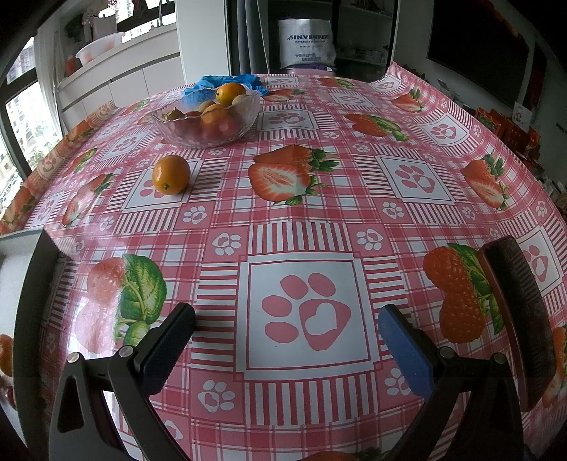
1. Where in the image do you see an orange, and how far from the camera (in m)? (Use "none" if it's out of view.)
<171, 174>, 0.134 meters
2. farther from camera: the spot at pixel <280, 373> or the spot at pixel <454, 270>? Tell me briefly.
It would be the spot at pixel <454, 270>.
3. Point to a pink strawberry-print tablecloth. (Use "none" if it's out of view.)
<300, 198>
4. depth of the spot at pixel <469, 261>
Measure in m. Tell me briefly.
Close to 0.115 meters.
